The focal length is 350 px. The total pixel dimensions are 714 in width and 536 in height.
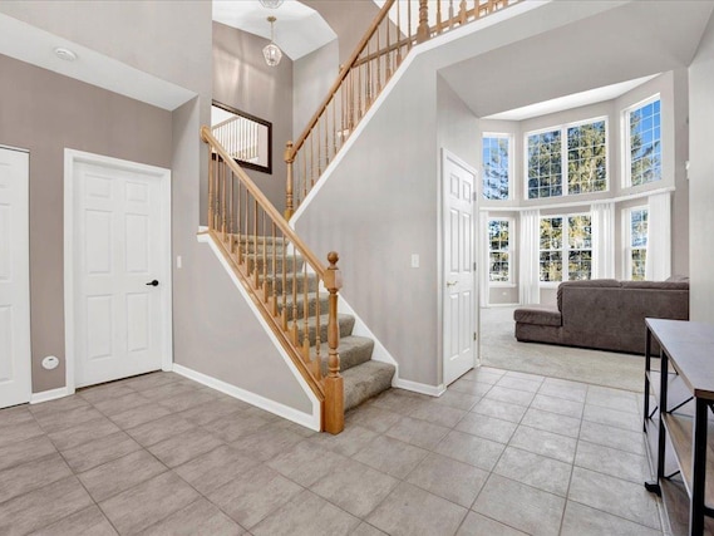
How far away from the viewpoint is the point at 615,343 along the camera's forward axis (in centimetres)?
453

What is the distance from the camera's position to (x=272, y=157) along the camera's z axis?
552 cm

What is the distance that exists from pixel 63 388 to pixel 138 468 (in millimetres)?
1667

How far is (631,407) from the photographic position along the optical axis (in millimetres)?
2875

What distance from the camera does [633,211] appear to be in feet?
25.3

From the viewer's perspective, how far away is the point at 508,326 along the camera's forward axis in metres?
6.37

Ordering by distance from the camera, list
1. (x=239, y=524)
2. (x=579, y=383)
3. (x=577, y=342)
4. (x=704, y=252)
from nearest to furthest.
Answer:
(x=239, y=524)
(x=704, y=252)
(x=579, y=383)
(x=577, y=342)

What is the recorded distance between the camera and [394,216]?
330 centimetres

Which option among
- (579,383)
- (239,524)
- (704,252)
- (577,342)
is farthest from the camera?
(577,342)

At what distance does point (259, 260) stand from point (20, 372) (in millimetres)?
2113

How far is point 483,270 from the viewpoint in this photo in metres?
9.29

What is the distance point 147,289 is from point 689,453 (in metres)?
4.17

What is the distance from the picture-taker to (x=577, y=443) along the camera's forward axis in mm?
2313

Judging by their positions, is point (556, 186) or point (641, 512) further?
point (556, 186)

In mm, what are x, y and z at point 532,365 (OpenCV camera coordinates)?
(1962, 1093, 3988)

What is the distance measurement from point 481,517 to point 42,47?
14.1 feet

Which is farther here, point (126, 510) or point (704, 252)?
point (704, 252)

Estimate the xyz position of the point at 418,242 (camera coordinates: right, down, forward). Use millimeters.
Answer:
(546, -226, 3158)

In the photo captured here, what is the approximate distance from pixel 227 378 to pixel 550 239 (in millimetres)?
8582

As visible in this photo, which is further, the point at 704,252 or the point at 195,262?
the point at 195,262

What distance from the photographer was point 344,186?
3.64 m

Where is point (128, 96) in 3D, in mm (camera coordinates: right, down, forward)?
(-2262, -1703, 3428)

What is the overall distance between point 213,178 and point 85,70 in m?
1.32
